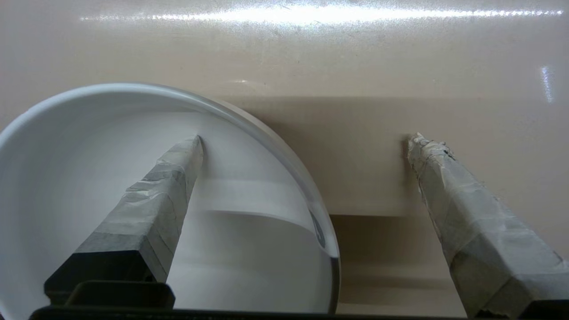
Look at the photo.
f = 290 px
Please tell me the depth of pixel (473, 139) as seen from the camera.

0.130 m.

